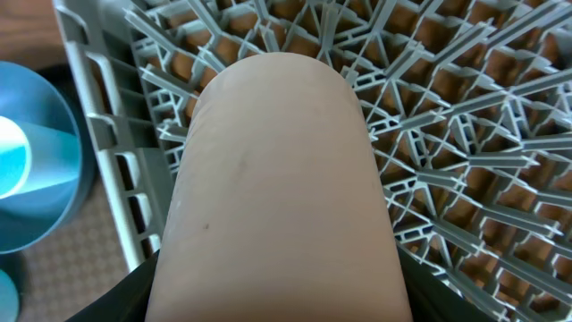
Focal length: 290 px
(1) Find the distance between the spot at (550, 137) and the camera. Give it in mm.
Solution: 272 mm
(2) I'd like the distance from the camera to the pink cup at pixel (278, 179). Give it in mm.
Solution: 67 mm
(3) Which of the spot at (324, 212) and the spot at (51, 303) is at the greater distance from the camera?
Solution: The spot at (51, 303)
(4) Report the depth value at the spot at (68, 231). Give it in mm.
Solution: 346 mm
